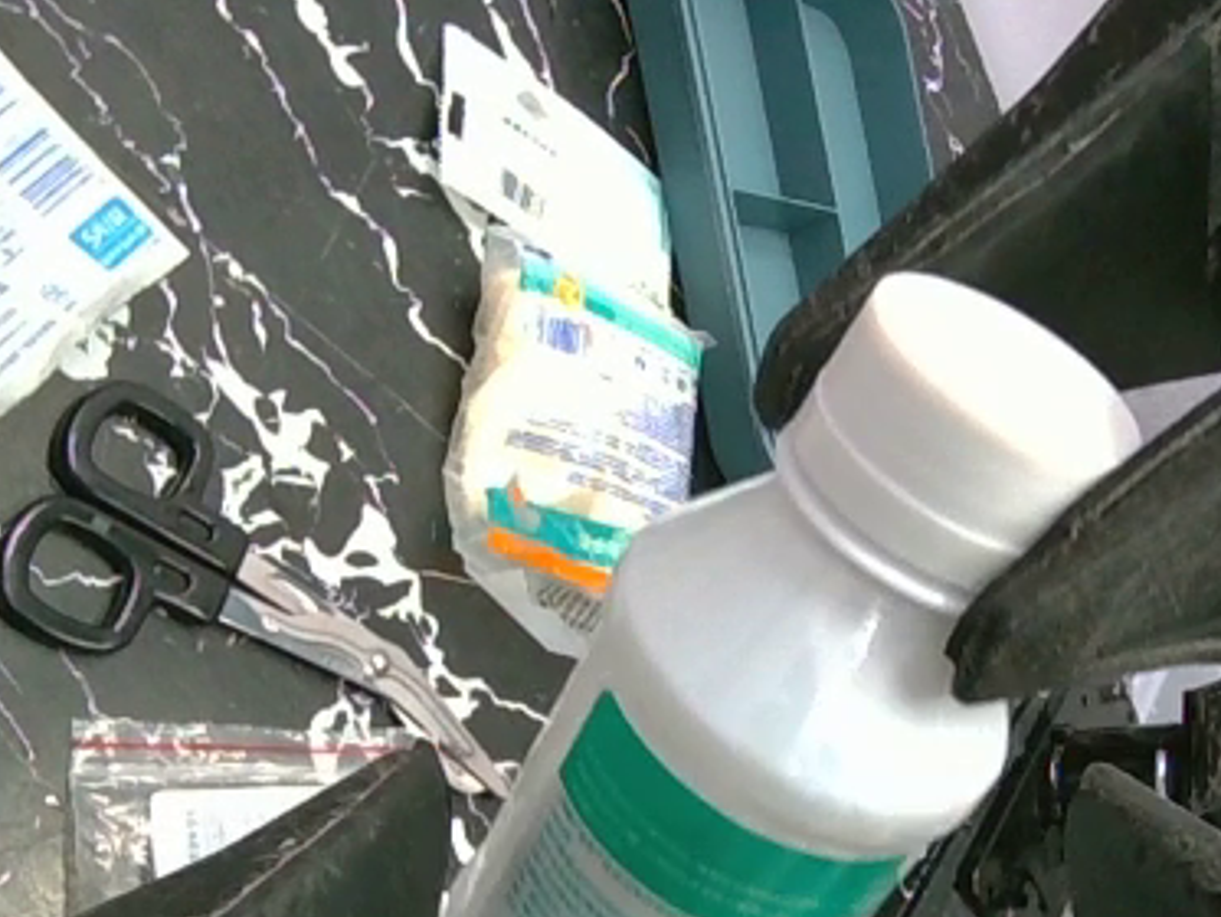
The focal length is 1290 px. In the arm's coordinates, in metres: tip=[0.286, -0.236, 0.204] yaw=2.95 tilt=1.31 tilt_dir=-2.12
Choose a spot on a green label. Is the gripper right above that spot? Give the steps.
Green label: pixel (692, 856)
Going straight down, the gripper lands at: (26, 860)
Error right in the picture ~ -0.023 m, after correcting for the viewing angle (in raw pixels, the point is right of the landing spot)
Error up in the picture ~ -0.009 m
Picture right, in the arm's axes = (cos(yaw), sin(yaw)) = (cos(2.95), sin(2.95)) = (-0.982, 0.190)
Picture up, in the arm's axes = (-sin(yaw), cos(yaw)) = (-0.190, -0.982)
Move = error right * picture right + error up * picture up = -0.023 * (-0.982, 0.190) + (-0.009) * (-0.190, -0.982) = (0.024, 0.004) m
New position = tip + move = (0.286, -0.236) + (0.024, 0.004) = (0.310, -0.232) m
Length of the move = sqrt(0.024**2 + 0.004**2) = 0.024 m
Lined up (within 0.02 m)? 0.024 >= 0.02, so no
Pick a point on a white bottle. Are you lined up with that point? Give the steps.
White bottle: pixel (757, 748)
Going straight down, the gripper lands at: (26, 860)
Error right in the picture ~ -0.026 m, after correcting for the viewing angle (in raw pixels, the point is right of the landing spot)
Error up in the picture ~ -0.001 m
Picture right, in the arm's axes = (cos(yaw), sin(yaw)) = (cos(2.95), sin(2.95)) = (-0.982, 0.190)
Picture up, in the arm's axes = (-sin(yaw), cos(yaw)) = (-0.190, -0.982)
Move = error right * picture right + error up * picture up = -0.026 * (-0.982, 0.190) + (-0.001) * (-0.190, -0.982) = (0.026, -0.004) m
New position = tip + move = (0.286, -0.236) + (0.026, -0.004) = (0.312, -0.240) m
Length of the move = sqrt(0.026**2 + (-0.004)**2) = 0.026 m
Lined up (within 0.02 m)? 0.026 >= 0.02, so no
